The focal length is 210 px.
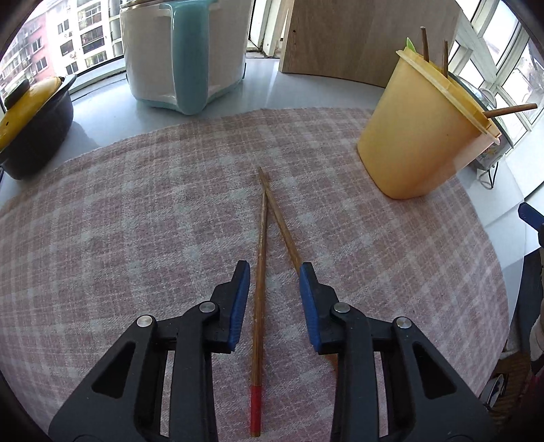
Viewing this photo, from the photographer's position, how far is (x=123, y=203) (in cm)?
14.9

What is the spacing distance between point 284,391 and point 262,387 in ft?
0.05

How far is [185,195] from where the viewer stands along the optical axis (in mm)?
162

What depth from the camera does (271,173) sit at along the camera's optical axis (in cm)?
19.0

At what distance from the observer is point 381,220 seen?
19.1 cm

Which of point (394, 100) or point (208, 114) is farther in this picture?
point (208, 114)

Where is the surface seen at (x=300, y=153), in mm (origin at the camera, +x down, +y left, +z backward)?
(-64, -29, -209)

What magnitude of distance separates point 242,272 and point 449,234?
0.898 feet

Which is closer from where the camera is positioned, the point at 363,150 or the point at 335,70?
the point at 363,150

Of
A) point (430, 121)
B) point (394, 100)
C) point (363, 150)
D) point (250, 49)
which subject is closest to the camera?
point (430, 121)

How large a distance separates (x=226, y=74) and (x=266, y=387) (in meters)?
0.31

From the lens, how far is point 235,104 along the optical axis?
23.5cm

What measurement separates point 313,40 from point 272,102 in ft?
0.54

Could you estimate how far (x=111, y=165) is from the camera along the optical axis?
162 millimetres

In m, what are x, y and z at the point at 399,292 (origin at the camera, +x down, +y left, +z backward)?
(0.072, -0.117, -0.158)

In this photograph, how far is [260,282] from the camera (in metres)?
0.14

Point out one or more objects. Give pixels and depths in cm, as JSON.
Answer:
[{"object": "pink checked cloth", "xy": [135, 238], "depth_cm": 13.8}]

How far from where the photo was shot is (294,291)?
0.14 meters
